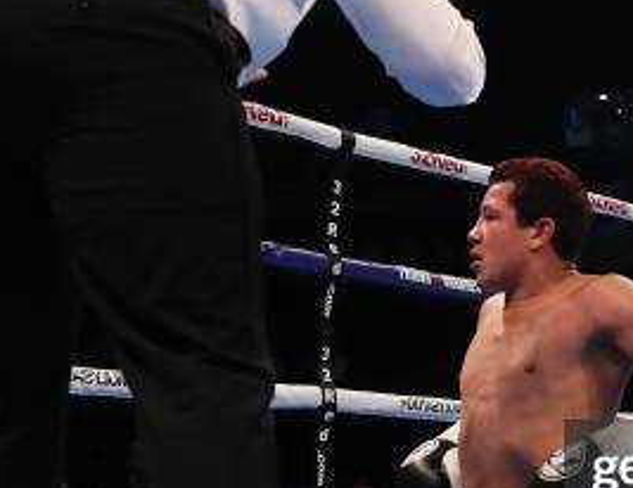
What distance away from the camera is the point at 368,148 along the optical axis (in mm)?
3798

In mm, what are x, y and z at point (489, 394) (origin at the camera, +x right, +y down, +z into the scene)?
(294, 256, 2577)

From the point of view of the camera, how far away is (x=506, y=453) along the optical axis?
8.24 ft

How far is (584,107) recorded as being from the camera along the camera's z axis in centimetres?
1761

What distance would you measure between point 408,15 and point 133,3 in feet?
0.99

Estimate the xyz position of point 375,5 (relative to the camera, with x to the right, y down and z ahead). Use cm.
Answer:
(6, -25, 160)

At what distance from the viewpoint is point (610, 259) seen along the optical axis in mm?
9607

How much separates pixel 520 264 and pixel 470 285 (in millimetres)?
1448

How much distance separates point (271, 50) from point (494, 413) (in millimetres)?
1035

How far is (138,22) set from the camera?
57.5 inches

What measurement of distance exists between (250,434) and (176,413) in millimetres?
71

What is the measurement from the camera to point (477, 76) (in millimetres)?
1689

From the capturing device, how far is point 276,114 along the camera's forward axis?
11.5 ft

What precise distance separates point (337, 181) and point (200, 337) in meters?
2.35

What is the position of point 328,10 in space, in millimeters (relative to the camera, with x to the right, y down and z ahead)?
(134, -2504, 16539)

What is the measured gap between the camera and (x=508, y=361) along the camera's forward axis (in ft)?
8.49

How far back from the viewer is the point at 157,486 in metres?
1.42
